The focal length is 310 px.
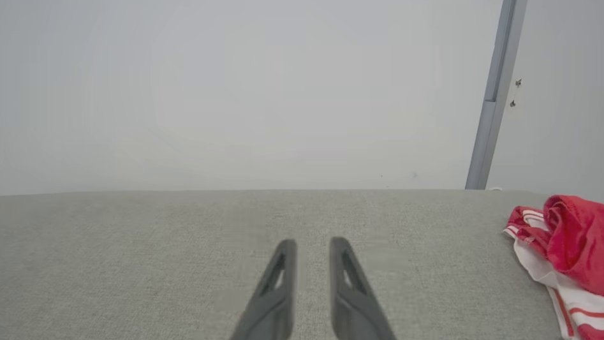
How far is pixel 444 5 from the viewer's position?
53.6 centimetres

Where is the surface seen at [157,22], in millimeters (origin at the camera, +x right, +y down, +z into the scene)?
(-248, -252, 581)

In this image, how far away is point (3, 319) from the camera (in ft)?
0.798

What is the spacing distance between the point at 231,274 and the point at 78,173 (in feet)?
2.007

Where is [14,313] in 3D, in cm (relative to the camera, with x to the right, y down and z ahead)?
(-24.8, 12.2, 25.0)

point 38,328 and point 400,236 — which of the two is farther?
point 400,236

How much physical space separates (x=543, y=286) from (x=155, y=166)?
682 millimetres

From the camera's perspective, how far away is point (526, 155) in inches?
25.77

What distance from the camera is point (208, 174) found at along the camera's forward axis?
68.0 cm

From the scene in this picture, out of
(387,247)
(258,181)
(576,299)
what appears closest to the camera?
(576,299)

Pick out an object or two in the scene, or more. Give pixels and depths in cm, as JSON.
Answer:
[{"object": "grey metal strip", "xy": [494, 91], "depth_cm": 60.8}]

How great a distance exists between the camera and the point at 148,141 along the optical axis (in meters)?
0.664

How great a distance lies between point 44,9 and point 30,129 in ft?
0.808

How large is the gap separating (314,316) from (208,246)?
0.485 ft

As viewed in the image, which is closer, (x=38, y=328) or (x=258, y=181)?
(x=38, y=328)

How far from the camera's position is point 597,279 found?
0.699 ft

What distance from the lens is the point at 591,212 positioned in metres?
0.246

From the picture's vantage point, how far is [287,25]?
568 mm
